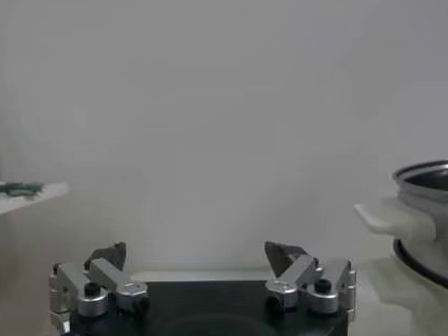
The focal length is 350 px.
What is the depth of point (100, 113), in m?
0.72
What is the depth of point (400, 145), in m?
0.61
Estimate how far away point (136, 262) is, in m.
0.75
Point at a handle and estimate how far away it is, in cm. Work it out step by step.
Pixel: (390, 218)
Endpoints: (354, 208), (434, 226)
Size in pixels = sqrt((434 - 354)^2 + (226 - 208)^2) = 82 px
Actual size: about 7.2 cm
Depth = focal length * actual size / size in pixels = 350 * 7.2 / 82 = 30.7 cm
